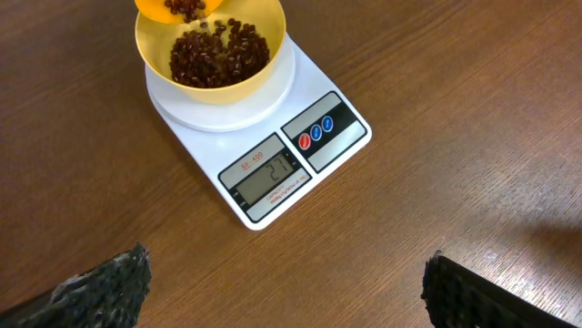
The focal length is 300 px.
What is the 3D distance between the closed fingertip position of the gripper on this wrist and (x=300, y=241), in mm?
181

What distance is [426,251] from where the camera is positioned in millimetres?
276

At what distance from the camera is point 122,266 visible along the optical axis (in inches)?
3.19

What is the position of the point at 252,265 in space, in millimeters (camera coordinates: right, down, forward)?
(-35, 90, 265)

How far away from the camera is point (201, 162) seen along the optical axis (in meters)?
0.267

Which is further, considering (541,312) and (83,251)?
(83,251)

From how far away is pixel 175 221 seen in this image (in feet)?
0.893

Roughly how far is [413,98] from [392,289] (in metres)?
0.197

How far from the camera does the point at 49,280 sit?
0.253m

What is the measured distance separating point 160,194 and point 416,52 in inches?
12.52

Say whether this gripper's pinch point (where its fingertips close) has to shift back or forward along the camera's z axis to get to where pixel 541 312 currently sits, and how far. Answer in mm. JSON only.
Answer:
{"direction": "back", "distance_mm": 34}

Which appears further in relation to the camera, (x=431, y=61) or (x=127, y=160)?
(x=431, y=61)

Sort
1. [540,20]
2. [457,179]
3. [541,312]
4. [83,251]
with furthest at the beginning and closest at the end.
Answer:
1. [540,20]
2. [457,179]
3. [83,251]
4. [541,312]

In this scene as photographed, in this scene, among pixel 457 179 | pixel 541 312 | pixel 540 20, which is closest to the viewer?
pixel 541 312

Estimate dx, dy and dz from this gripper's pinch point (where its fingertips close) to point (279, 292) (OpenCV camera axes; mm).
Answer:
(-9, 79, 164)

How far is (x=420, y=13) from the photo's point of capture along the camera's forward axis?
0.356 meters

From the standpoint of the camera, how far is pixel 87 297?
67mm

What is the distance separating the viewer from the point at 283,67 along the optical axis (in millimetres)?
282

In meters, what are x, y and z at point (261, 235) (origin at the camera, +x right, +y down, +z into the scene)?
(-0.028, 0.065, 0.272)

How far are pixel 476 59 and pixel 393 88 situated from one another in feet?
0.368

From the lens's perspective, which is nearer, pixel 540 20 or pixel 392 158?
pixel 392 158

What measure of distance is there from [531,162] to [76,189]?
0.457 m

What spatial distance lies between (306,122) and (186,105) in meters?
0.112

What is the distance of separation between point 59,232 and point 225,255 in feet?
0.501

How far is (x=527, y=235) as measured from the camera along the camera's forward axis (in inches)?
11.21

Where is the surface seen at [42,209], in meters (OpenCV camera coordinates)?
(-0.231, 0.041, 0.270)

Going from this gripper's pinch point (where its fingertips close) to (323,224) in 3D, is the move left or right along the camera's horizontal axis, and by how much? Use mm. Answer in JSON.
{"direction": "right", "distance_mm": 31}
